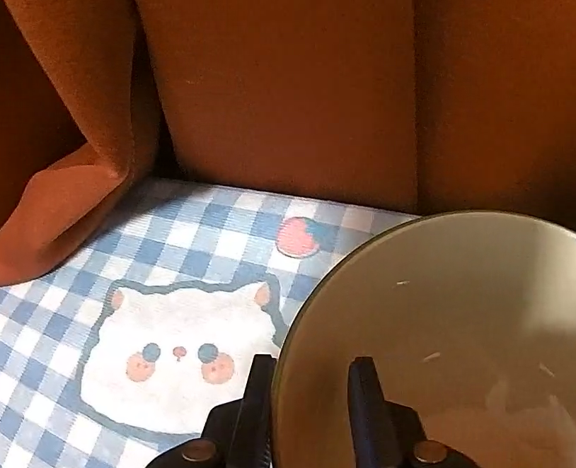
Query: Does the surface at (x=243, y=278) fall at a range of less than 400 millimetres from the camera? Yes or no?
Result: Yes
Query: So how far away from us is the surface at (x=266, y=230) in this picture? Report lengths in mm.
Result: 229 millimetres
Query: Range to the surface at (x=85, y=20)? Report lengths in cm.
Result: 12.9 centimetres
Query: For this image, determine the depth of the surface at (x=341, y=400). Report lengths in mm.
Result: 120 millimetres
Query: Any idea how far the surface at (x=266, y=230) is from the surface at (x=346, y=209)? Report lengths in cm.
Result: 4.4 centimetres
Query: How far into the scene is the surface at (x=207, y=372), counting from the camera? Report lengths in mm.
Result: 182 millimetres
